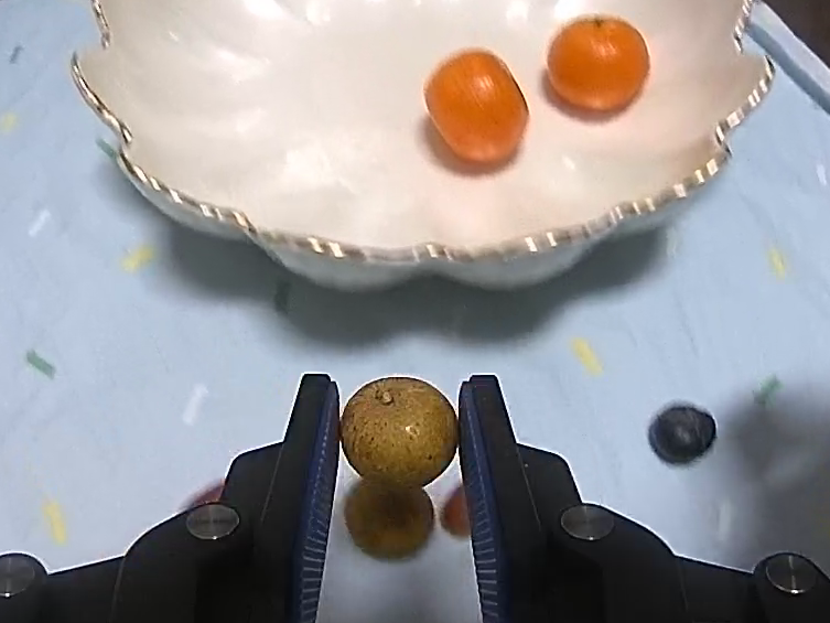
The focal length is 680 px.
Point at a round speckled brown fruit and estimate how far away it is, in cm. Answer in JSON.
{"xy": [396, 430], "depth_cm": 11.7}
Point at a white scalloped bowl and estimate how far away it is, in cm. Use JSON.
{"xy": [273, 38], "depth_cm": 32.8}
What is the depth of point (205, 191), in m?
0.24
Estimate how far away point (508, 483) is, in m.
0.09
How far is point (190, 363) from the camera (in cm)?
23.1
